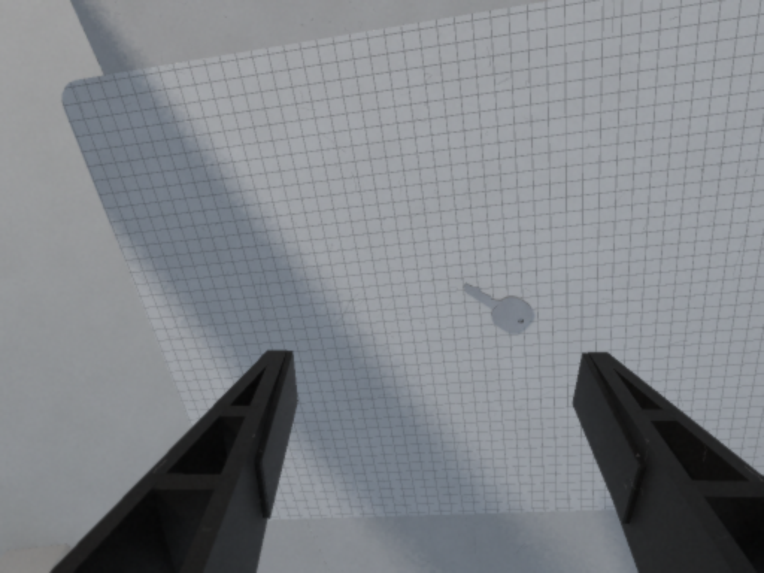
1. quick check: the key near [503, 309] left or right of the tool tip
Right
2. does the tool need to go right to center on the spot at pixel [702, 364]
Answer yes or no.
Yes
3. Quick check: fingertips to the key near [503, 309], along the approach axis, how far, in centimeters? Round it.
About 22 cm
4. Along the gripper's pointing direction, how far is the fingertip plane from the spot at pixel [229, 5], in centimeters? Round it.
About 23 cm
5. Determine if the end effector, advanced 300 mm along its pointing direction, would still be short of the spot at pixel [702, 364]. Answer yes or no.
No
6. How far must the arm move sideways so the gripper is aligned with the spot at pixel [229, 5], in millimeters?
103 mm to the left
